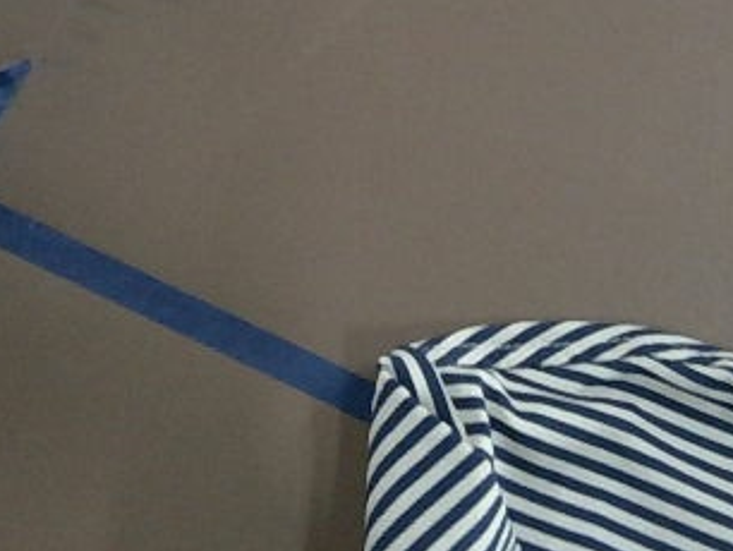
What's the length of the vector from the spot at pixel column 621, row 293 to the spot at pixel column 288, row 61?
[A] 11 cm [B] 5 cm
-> A
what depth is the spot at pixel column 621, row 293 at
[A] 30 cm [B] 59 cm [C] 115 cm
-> A
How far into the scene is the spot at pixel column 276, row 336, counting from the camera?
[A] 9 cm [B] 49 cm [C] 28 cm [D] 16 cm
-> C
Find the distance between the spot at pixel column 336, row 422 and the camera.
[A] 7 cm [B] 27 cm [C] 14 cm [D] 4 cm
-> B
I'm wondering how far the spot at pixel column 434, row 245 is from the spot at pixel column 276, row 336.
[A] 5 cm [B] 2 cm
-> A
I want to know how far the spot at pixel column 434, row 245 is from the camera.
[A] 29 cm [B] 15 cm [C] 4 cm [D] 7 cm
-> A
